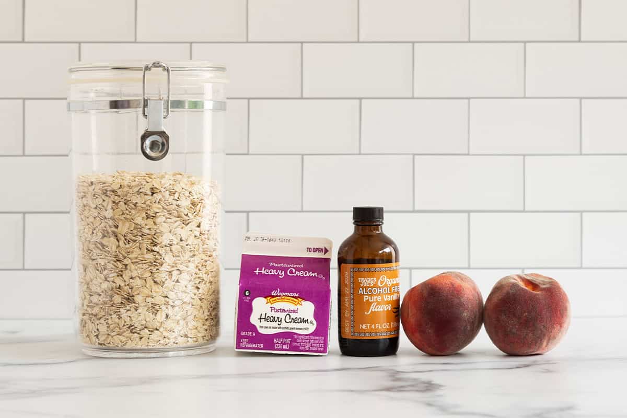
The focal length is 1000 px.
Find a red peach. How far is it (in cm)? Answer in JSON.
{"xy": [526, 314], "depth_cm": 78.5}
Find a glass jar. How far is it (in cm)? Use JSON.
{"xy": [148, 207], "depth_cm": 77.2}
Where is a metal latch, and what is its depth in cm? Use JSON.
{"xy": [154, 118], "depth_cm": 79.1}
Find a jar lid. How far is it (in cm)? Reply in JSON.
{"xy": [147, 85], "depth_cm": 79.8}
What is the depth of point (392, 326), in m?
0.801
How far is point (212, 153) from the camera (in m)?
0.822
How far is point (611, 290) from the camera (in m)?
1.005
